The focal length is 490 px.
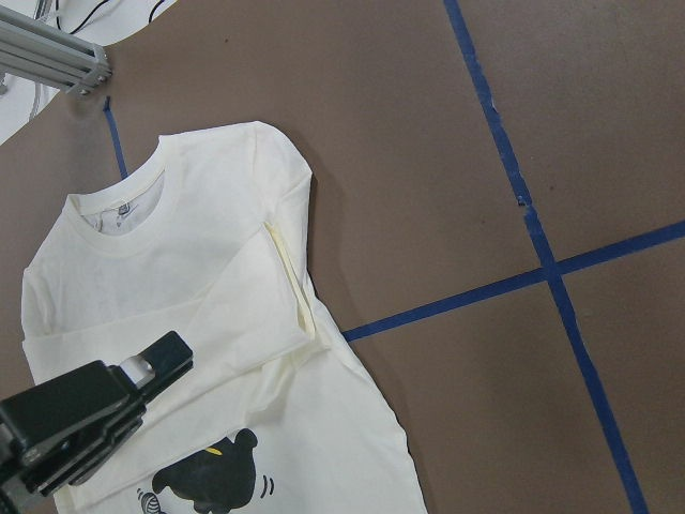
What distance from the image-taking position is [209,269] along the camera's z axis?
51.4 centimetres

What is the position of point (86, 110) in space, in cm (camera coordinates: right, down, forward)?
(-31.7, -17.8, 60.7)

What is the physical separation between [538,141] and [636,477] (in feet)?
0.799

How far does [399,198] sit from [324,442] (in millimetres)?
227

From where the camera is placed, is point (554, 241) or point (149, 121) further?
point (149, 121)

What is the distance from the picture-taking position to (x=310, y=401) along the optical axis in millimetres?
452

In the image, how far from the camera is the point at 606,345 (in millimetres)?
346

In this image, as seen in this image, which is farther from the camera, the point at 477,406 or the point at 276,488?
the point at 276,488

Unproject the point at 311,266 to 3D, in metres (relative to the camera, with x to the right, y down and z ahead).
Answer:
(-0.029, 0.010, 0.458)

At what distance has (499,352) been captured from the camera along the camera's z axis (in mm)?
379

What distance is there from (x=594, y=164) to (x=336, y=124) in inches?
8.45

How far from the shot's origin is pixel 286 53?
47.3cm

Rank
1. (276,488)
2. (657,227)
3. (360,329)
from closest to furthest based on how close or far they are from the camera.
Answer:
1. (657,227)
2. (360,329)
3. (276,488)

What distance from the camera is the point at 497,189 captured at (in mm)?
381

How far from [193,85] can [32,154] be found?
0.290 m

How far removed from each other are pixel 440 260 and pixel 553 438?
0.507 ft

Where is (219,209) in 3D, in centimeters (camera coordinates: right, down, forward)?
(-12.7, -4.7, 50.9)

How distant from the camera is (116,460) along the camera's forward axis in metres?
0.571

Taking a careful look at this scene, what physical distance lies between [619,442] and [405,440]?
6.19 inches

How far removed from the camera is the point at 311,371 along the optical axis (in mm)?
451

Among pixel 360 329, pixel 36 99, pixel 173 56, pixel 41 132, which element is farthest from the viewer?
pixel 36 99

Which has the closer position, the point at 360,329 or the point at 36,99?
the point at 360,329

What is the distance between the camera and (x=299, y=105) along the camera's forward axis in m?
0.466
